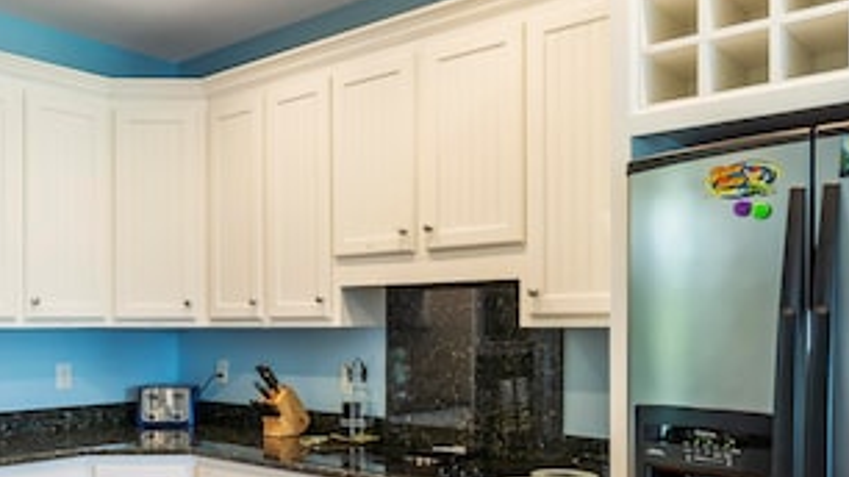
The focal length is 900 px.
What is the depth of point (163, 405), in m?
4.102
